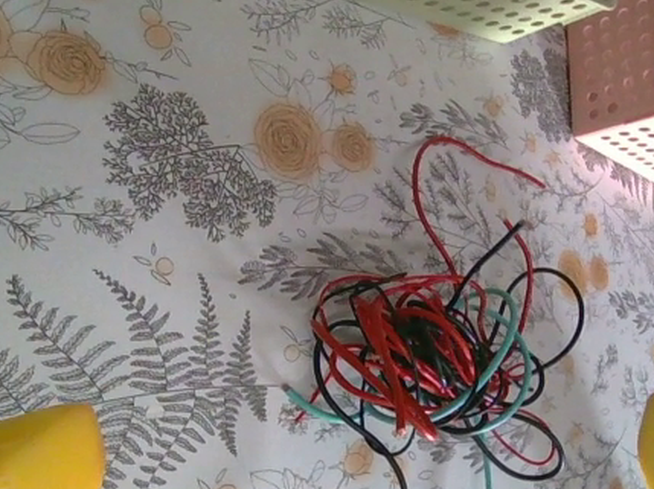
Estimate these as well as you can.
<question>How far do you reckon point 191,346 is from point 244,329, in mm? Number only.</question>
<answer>26</answer>
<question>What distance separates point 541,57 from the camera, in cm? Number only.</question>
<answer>46.0</answer>
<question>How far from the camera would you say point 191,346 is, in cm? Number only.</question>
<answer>25.4</answer>
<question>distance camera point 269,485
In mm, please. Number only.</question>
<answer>268</answer>
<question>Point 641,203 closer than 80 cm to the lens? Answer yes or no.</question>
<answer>Yes</answer>
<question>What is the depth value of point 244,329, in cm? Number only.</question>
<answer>27.0</answer>
